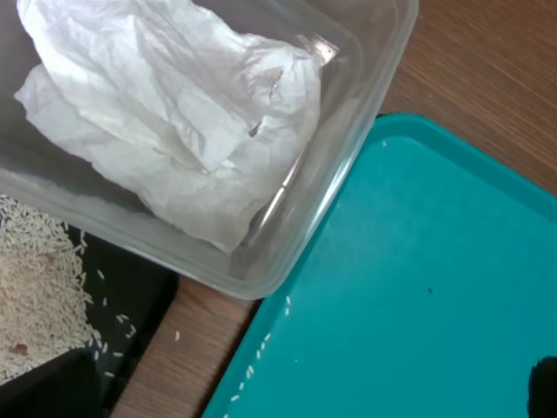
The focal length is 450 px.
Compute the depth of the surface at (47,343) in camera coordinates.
30.9 cm.

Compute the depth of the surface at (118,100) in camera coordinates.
27.8 cm.

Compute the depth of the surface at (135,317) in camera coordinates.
31.6 cm.

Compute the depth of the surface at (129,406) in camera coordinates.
32.1 cm.

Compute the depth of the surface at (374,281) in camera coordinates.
33.5 cm.

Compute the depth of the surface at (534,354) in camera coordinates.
35.2 cm.

